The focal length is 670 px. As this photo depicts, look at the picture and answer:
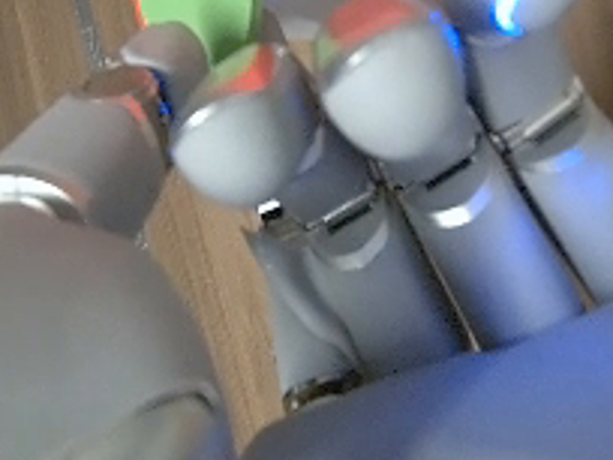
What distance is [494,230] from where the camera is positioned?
92 mm

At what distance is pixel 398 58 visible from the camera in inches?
2.87

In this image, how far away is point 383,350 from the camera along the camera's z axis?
0.345ft

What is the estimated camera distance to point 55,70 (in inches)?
17.18

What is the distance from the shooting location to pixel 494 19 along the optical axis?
0.252ft

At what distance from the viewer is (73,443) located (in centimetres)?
4.6

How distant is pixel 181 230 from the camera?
0.348 m

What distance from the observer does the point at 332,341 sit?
11.2cm

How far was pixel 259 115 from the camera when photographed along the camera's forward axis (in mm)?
80

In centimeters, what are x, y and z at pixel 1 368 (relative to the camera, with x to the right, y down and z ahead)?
(-2.1, 0.9, 4.8)

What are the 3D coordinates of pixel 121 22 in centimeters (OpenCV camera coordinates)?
(-9.9, -10.4, 36.2)

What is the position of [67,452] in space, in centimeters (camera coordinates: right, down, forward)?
(-1.6, 1.3, 4.6)
